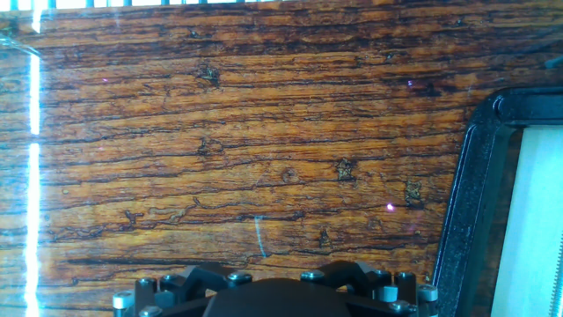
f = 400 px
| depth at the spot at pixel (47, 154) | 41.9 centimetres |
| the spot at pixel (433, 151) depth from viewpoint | 42.6 centimetres |
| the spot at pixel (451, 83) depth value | 42.6 centimetres |
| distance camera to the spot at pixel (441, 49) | 42.5 centimetres |
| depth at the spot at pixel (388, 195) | 42.6 centimetres |
